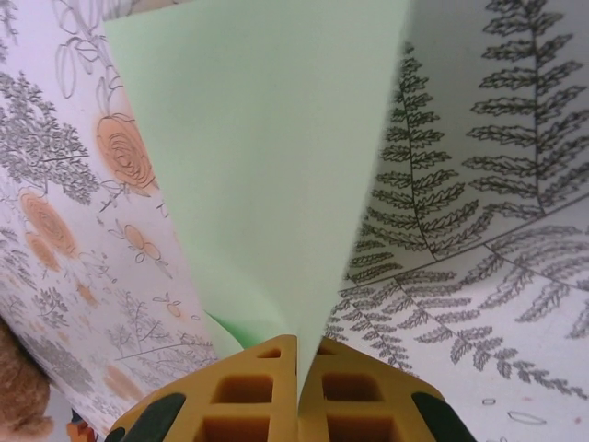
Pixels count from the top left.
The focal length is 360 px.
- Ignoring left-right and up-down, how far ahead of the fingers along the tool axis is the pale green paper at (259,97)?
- Approximately 1.9 cm.
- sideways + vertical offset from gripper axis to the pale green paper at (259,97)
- 0.9 cm to the left, then 6.0 cm up.
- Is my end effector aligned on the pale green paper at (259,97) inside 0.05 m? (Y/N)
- N.
